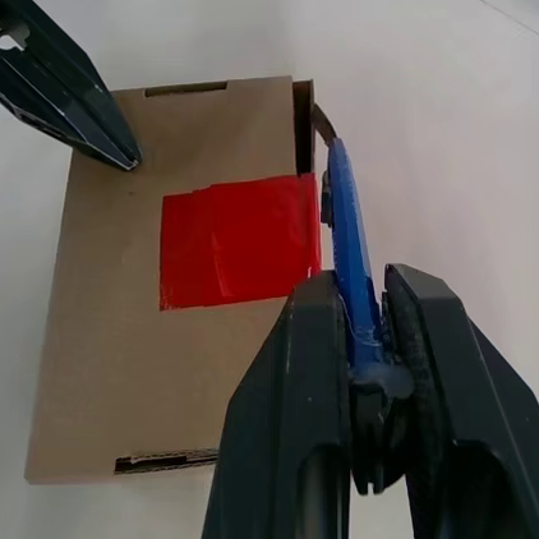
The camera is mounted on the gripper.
the red tape - width ... 0.049 meters.
line length the box at (184, 249) to the red tape at (238, 242) ... 0.017 meters.
depth at the box ... 0.157 meters.
